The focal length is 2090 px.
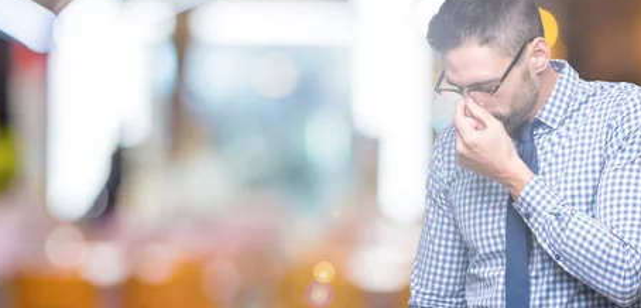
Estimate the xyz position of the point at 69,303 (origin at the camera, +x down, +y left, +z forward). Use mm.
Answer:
(700, 1177, 9851)

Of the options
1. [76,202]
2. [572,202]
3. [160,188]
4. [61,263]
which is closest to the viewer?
[572,202]

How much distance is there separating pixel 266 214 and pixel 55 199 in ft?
7.05

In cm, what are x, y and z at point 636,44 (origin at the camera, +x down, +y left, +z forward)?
(-100, -288, 1908)

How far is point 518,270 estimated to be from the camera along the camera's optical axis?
274 centimetres

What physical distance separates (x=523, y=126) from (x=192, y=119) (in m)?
17.2

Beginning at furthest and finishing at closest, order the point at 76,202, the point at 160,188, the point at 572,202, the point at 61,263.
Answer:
the point at 160,188
the point at 76,202
the point at 61,263
the point at 572,202

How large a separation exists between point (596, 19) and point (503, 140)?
15306 millimetres

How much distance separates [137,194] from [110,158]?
3.64 meters

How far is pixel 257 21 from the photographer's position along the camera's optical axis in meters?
18.0

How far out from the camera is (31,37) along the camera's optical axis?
594 inches

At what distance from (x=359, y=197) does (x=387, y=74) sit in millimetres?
2733

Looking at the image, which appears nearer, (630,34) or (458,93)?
(458,93)

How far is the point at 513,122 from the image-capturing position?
2707 mm

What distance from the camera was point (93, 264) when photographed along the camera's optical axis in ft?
34.0

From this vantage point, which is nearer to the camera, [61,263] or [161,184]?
[61,263]

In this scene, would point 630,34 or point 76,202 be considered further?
point 630,34

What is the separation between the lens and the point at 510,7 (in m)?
2.66

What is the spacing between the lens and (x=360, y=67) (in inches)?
462

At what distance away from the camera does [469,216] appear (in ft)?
9.33

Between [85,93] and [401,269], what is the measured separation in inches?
237

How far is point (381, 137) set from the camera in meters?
11.5

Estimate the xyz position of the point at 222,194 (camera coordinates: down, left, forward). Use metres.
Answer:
(0.34, 0.84, 17.89)
